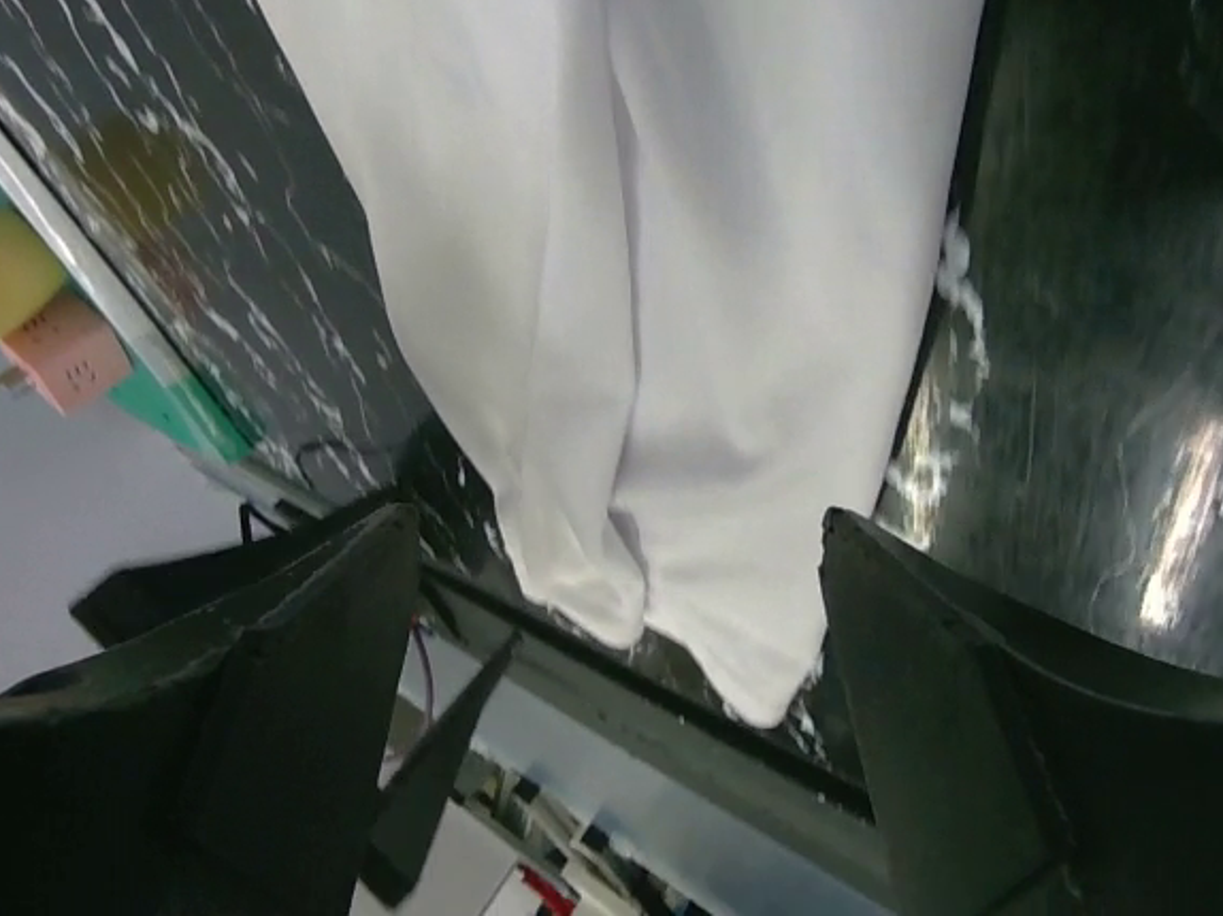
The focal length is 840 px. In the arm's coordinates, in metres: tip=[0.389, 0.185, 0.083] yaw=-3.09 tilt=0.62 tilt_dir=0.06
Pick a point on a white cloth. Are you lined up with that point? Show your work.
White cloth: pixel (642, 128)
Going straight down, the gripper lands at: (796, 304)
Error right in the picture ~ -0.039 m
Error up in the picture ~ 0.031 m
Picture right, in the arm's axes = (cos(yaw), sin(yaw)) = (cos(-3.09), sin(-3.09)) = (-0.999, -0.052)
Picture up, in the arm's axes = (-sin(yaw), cos(yaw)) = (0.052, -0.999)
Move = error right * picture right + error up * picture up = -0.039 * (-0.999, -0.052) + 0.031 * (0.052, -0.999) = (0.041, -0.029) m
Goal = tip + move = (0.389, 0.185) + (0.041, -0.029) = (0.430, 0.156) m
Length of the move = sqrt(0.041**2 + (-0.029)**2) = 0.050 m
Lined up (within 0.02 m)? 0.050 >= 0.02, so no
